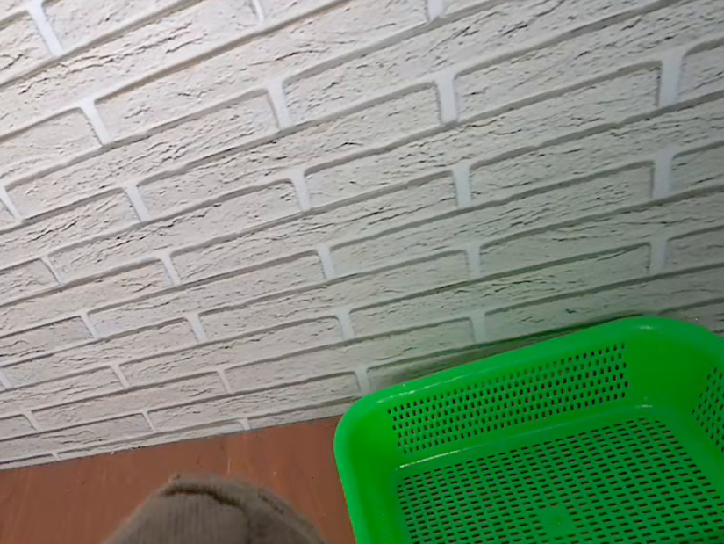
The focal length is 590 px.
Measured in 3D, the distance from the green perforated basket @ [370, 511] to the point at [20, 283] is 46.6 cm.
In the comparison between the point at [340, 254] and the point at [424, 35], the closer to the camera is the point at [424, 35].
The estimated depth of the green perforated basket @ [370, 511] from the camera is 62.5 cm.
